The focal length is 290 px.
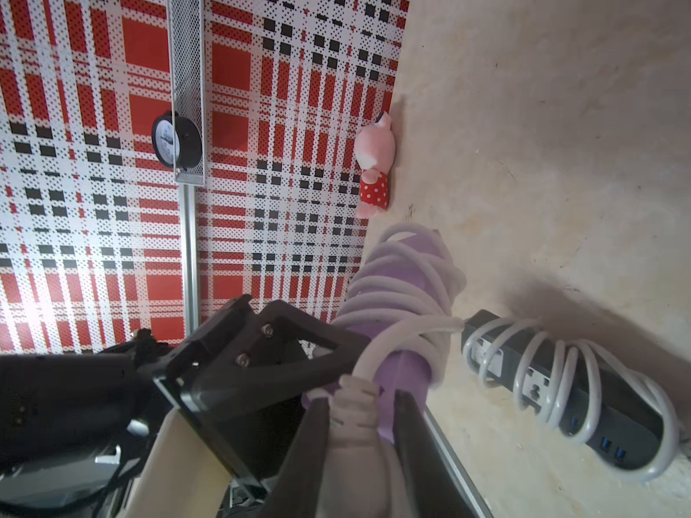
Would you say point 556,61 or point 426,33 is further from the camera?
point 426,33

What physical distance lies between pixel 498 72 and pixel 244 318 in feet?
1.348

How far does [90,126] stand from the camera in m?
0.576

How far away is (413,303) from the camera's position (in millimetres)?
155

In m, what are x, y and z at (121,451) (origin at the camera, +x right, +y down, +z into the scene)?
(-0.152, 0.122, 0.206)

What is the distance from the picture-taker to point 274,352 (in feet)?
0.547

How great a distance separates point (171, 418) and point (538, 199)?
0.367m

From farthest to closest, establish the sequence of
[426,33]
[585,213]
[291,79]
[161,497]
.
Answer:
[291,79]
[426,33]
[585,213]
[161,497]

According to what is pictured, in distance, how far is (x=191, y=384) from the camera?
150mm

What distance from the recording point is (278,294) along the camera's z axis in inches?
32.72

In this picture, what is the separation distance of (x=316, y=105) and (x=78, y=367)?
633mm

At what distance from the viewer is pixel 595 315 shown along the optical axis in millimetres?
255

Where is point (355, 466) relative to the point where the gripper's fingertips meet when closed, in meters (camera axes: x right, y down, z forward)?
(-0.003, 0.003, -0.017)

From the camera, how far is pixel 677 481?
0.203 m

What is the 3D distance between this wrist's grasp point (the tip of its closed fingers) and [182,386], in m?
0.105

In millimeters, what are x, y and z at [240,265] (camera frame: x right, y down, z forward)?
(-271, 15, 769)

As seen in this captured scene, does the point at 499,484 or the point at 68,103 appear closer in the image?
the point at 499,484

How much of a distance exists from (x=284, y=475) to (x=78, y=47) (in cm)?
75.8

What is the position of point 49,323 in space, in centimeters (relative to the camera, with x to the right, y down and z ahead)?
(-66.7, 13.6, 69.2)

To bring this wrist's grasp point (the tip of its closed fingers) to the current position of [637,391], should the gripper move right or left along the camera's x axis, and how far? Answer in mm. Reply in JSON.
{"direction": "right", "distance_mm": 205}

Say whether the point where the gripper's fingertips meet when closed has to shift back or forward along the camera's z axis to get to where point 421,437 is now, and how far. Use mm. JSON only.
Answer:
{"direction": "back", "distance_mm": 22}

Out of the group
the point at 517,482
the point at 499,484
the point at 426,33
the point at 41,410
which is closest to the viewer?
the point at 41,410

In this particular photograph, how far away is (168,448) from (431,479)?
139mm

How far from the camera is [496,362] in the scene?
0.921 feet

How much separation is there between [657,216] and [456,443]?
0.363m

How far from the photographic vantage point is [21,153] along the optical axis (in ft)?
1.841

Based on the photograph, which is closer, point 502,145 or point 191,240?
point 502,145
